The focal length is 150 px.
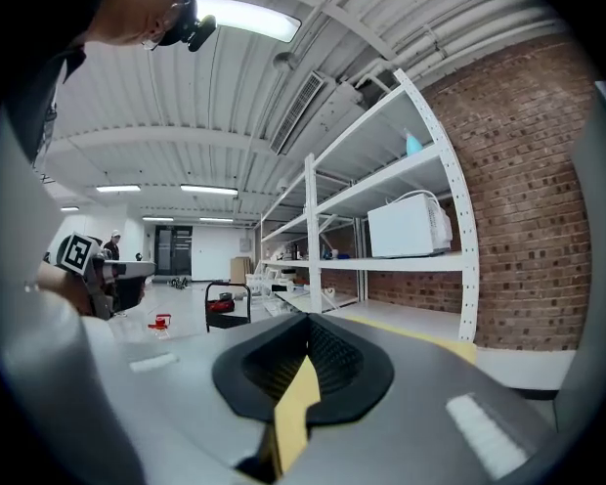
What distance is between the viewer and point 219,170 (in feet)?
8.51

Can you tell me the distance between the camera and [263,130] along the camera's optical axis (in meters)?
1.76

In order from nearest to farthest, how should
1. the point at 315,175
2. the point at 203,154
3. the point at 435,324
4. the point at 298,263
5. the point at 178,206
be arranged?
the point at 435,324 → the point at 315,175 → the point at 298,263 → the point at 203,154 → the point at 178,206

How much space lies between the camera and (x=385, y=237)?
0.61m

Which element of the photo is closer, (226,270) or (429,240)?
(429,240)

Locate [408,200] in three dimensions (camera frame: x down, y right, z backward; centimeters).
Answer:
(-17.3, 43.5, -51.7)

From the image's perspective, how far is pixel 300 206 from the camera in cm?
218.5

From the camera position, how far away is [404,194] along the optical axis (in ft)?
2.55

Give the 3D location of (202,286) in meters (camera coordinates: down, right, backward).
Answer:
(1.595, -3.683, -4.762)

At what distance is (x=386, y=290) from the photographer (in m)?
1.18

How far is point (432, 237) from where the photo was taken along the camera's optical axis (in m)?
0.44

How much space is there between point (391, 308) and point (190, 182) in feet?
13.84

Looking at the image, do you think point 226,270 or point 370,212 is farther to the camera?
point 226,270

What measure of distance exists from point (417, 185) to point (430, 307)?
2.907 feet

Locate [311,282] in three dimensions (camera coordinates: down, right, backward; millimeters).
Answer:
(314, 65, -1143)

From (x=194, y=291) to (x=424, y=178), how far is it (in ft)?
18.04

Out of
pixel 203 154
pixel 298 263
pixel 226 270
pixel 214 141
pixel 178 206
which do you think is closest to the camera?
pixel 298 263

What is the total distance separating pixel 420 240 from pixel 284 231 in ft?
5.03

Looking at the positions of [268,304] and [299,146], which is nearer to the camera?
[299,146]

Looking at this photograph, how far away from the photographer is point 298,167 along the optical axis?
8.900 ft

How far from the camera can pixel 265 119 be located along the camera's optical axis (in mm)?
1568

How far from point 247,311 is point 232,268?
4870 millimetres

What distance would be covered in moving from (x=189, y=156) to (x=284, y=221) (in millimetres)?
2203
